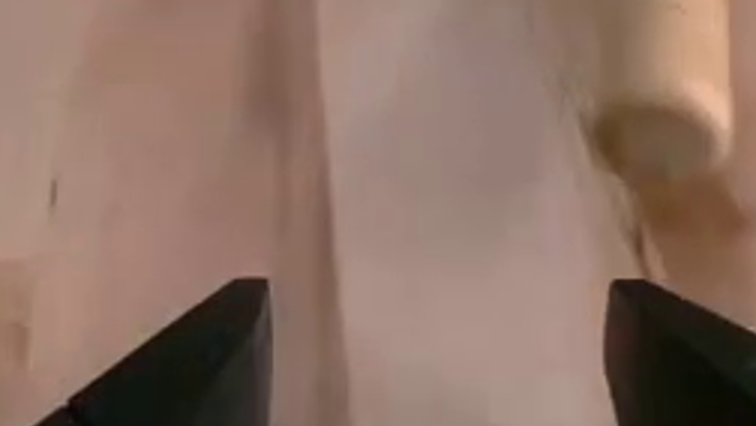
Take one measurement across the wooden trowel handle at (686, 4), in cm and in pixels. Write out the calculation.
Real size ≈ 1.6 cm
Edge pixels: (616, 4), (727, 4)
Size in the image = 727 - 616 = 111 px
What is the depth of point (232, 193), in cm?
16.0
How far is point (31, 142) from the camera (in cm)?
17.4
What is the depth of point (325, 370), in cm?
13.4
